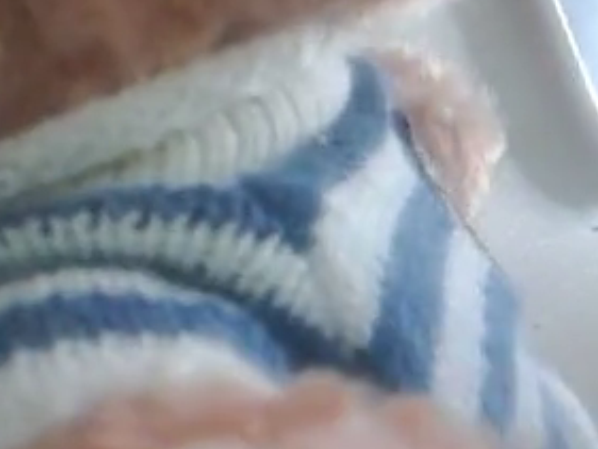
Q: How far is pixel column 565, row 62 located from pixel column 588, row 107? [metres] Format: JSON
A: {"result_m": 0.016}
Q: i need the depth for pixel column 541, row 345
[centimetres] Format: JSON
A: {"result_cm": 29.0}
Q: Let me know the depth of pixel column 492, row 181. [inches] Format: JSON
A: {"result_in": 11.7}
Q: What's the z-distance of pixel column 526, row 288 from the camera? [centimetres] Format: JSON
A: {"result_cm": 29.3}
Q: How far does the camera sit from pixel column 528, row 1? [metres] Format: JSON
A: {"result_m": 0.333}
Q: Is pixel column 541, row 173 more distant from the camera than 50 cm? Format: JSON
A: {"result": false}
